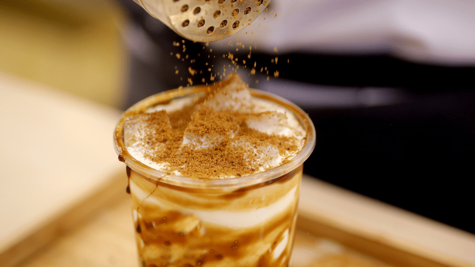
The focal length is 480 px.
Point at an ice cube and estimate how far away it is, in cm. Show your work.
Position in the image: (209, 129)
Opposite edges: (182, 138), (234, 121)
Span in pixels = sqrt((234 - 182)^2 + (138 - 121)^2) = 55 px
Real span: about 2.5 cm
Distance from the camera = focal length * real span / span in pixels = 480 * 2.5 / 55 = 21.8 cm
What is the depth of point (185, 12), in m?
0.20
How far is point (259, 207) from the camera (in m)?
0.21
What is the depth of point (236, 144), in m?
0.22
